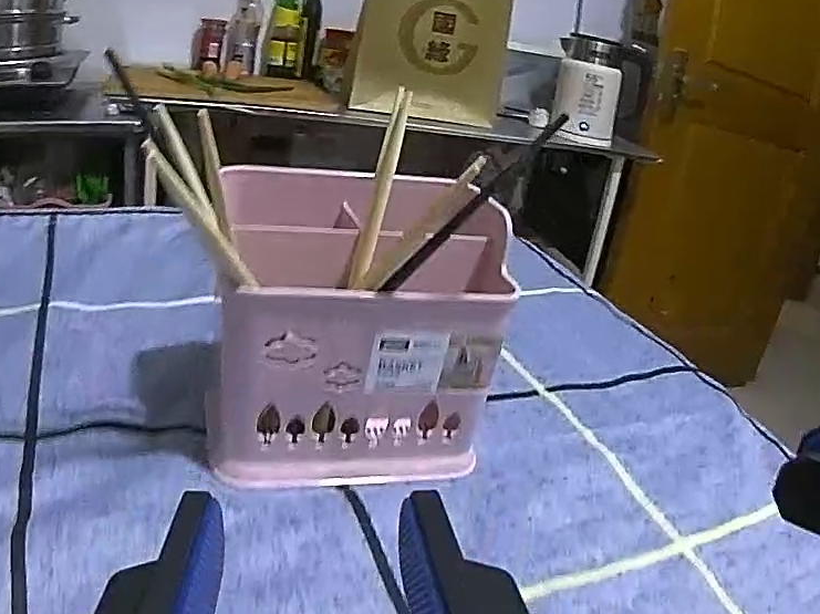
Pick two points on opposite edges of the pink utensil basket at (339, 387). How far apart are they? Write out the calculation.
True span ≈ 13.9 cm
Opposite edges: (221, 324), (503, 343)
Span in the image = √((503 − 221)² + (343 − 324)²) = 283 px
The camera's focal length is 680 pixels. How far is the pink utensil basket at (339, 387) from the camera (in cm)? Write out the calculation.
Distance = focal length × true span ÷ span in the image = 680 × 13.9 ÷ 283 = 33.4 cm
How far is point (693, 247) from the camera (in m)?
1.639
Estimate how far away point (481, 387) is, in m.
0.347
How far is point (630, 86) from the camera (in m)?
1.310
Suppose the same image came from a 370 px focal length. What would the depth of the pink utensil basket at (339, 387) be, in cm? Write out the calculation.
Distance = focal length × true span ÷ span in the image = 370 × 13.9 ÷ 283 = 18.2 cm
